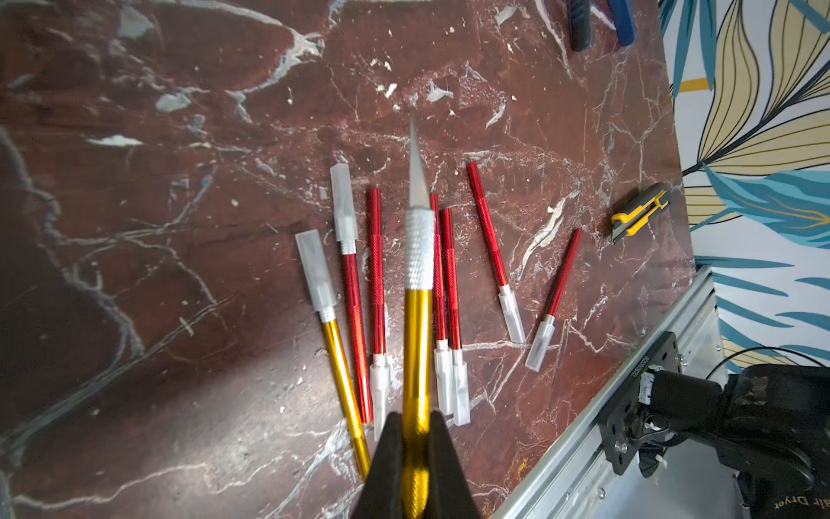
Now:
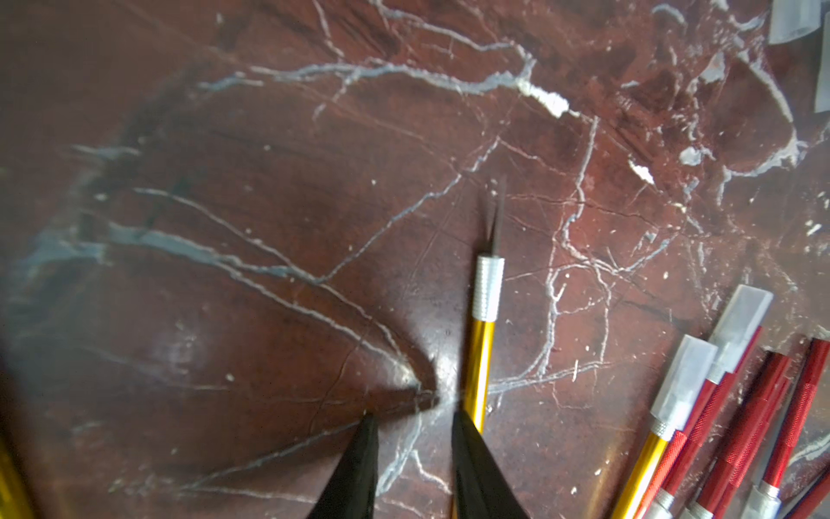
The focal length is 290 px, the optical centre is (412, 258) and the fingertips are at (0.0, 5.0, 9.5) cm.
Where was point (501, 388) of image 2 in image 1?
[93, 389]
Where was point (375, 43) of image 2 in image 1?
out of view
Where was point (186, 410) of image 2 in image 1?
out of view
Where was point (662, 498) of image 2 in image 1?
[375, 360]
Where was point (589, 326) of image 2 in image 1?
[169, 286]
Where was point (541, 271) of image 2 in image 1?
[50, 276]
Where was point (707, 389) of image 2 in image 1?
[349, 261]
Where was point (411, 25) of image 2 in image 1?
out of view
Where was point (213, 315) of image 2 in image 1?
out of view
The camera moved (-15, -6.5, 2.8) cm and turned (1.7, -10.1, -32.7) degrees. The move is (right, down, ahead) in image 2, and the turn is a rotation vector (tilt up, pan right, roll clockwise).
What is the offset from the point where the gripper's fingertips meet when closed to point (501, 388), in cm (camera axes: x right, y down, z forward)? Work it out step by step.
Same point in image 1: (93, 389)
Lens distortion: small
Corrected for the turn = (93, 389) rotated by (-1.7, 10.1, 32.7) degrees = (168, 226)
Parallax in x = 168 - 501 = -333 px
Pixels from centre = 168 - 412 = -244 px
Depth = (focal length * move right - pixels from centre * move ahead) / parallax = (290 * (-15) - (-244) * 2.8) / (-333) = (-4350 - (-683.2)) / (-333) = -3666.8 / (-333) = 11.0 cm
Right of the camera ~ 3.4 cm
Down from the camera ~ 4.6 cm
From the fingertips = (right, down, depth) - fingertips = (3.4, 4.6, 11.0) - (0.0, 5.0, 9.5) = (3.4, -0.4, 1.5) cm
Between the fingers? no
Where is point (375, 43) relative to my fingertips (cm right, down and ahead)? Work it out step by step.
Same point in image 1: out of view, so can't triangulate
Estimated depth ~ 7.6 cm
Right of the camera ~ -1.0 cm
Down from the camera ~ -5.3 cm
From the fingertips = (right, down, depth) - fingertips = (-1.0, -5.3, 7.6) - (0.0, 5.0, 9.5) = (-1.0, -10.3, -1.9) cm
Between the fingers? no
